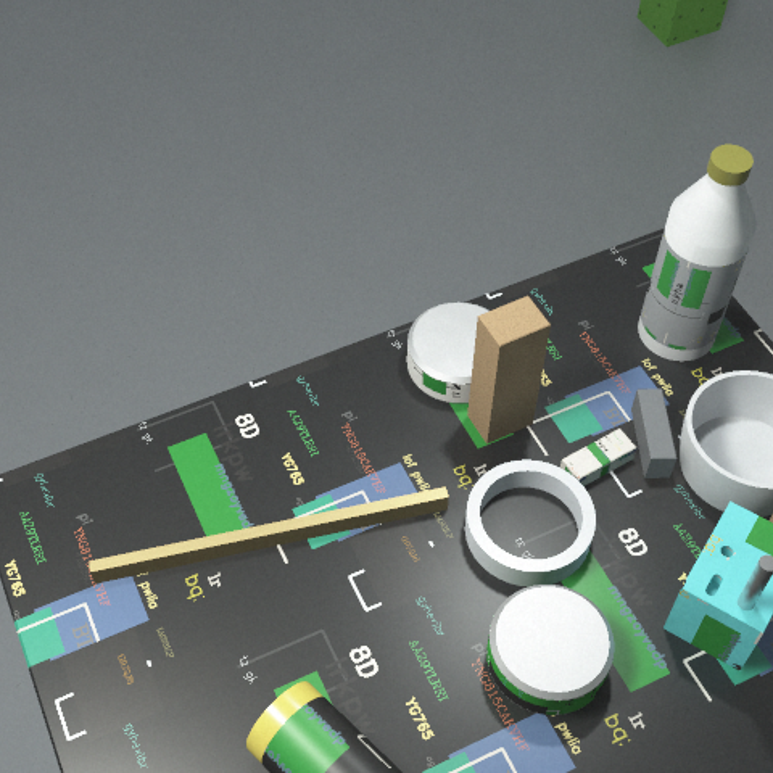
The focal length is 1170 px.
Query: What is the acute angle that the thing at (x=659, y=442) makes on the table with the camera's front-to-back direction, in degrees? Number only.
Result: 2
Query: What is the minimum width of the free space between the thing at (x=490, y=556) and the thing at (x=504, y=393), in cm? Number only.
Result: 3.4
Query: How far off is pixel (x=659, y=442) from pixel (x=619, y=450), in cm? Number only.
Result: 3.1
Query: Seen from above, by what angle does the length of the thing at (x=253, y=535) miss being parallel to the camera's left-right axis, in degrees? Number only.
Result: 14
